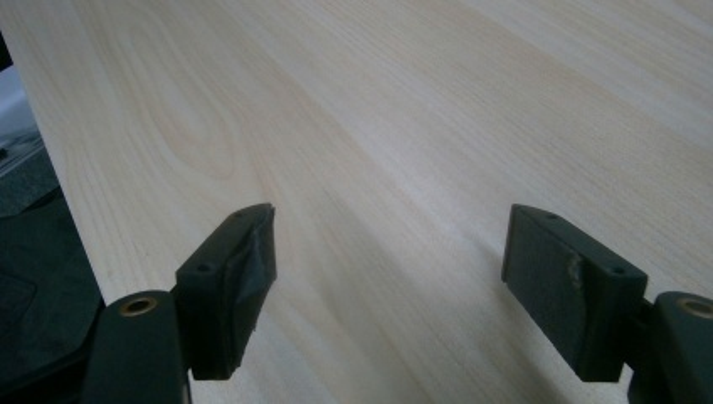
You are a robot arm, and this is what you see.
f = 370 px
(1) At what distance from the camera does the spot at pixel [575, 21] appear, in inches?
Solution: 5.9
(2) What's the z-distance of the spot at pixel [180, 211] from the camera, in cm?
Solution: 14.4
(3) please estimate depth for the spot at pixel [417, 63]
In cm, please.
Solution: 15.5
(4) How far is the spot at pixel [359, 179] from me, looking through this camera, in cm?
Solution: 13.7
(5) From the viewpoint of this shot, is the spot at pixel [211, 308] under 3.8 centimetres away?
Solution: no
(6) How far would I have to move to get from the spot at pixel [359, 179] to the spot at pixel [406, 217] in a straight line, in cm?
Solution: 2.3
